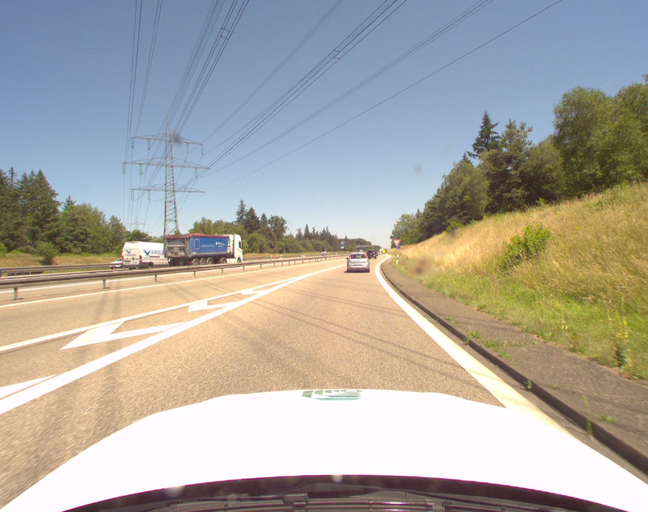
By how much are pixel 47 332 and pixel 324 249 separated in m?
61.3

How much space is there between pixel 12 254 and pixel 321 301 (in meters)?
84.6

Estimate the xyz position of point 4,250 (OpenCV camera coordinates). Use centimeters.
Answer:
(-6144, -102, 7207)

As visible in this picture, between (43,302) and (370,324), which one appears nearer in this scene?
(370,324)

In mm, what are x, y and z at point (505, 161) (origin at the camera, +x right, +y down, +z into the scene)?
(18230, -9384, 37060)

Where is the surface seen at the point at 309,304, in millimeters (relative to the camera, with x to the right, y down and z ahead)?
(-443, 1385, 10789)

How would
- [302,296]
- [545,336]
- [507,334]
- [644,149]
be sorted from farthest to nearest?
[644,149] → [302,296] → [507,334] → [545,336]

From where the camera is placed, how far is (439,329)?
734 cm

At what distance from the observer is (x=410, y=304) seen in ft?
35.7

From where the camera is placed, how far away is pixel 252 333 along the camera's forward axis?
273 inches

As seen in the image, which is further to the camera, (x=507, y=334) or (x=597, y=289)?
(x=597, y=289)

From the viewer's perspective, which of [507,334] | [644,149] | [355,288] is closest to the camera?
[507,334]

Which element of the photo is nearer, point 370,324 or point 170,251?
point 370,324

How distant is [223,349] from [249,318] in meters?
2.61

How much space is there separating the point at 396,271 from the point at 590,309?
18419 millimetres

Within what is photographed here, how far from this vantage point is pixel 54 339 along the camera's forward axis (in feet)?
21.6

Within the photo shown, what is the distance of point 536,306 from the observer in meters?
7.93

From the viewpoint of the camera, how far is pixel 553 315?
706cm

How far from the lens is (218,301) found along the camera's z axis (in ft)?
38.5

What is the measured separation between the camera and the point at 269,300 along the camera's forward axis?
12.0 meters

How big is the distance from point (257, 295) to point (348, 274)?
39.4 ft

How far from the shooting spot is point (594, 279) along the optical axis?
7.95 meters

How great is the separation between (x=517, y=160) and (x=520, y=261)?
28.3 meters
